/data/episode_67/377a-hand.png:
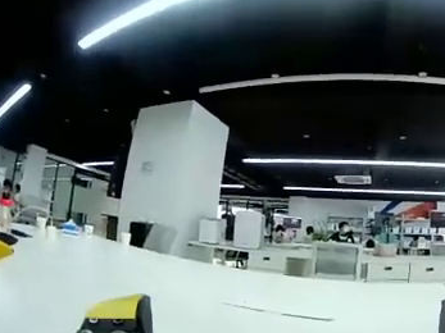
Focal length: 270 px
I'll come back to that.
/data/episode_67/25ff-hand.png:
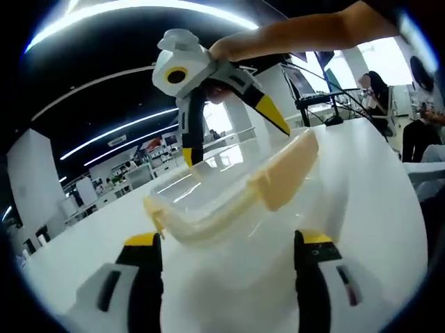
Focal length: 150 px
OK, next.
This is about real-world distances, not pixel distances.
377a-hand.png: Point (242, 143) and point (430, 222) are 3.92 meters apart.
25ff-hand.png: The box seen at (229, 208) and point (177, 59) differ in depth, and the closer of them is the box seen at (229, 208).
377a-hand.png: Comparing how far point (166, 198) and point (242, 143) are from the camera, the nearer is point (166, 198).
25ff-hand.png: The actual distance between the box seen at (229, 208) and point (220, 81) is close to 0.17 meters.
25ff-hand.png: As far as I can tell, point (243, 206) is 0.07 meters from the camera.
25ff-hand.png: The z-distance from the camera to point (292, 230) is 0.13 meters.
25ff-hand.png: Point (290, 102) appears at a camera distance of 4.09 meters.
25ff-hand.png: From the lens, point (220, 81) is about 0.18 meters away.
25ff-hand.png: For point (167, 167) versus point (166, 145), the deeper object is point (166, 145).
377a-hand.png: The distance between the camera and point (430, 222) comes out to 3.92 meters.
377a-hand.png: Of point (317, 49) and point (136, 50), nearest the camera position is point (317, 49).
